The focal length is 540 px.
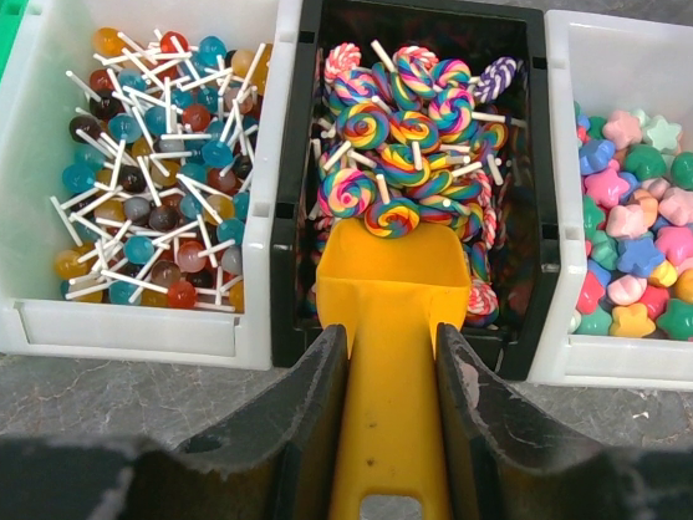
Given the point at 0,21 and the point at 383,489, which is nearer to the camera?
the point at 383,489

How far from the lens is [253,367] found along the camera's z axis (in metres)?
0.234

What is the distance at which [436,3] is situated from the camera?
26.6 centimetres

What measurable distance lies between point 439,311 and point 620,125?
0.208m

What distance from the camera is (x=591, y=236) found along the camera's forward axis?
277 millimetres

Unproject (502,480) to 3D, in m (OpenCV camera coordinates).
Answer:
(0.017, 0.024, 0.057)

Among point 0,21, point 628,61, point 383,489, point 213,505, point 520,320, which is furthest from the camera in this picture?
point 628,61

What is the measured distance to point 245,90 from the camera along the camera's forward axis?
0.273 meters

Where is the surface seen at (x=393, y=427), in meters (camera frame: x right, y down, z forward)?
(0.010, 0.034, 0.108)

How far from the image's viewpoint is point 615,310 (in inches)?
10.57

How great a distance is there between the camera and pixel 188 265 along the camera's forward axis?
0.265 m

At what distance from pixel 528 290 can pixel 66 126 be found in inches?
8.94

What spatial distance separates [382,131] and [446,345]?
6.27 inches

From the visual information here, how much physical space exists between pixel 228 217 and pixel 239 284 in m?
0.034

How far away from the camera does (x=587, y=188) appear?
0.285 meters

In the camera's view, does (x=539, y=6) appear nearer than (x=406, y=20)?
No

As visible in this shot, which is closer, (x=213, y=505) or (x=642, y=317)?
(x=213, y=505)

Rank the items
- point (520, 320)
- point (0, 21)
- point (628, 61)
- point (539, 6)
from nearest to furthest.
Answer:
point (520, 320) → point (0, 21) → point (628, 61) → point (539, 6)

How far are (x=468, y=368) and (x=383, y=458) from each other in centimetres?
2.5

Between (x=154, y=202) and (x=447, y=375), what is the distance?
209 mm

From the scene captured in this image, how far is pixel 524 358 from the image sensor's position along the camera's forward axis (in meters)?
0.235

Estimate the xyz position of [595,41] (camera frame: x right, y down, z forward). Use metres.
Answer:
(0.127, -0.112, 0.266)

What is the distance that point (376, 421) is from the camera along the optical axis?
11.0 cm
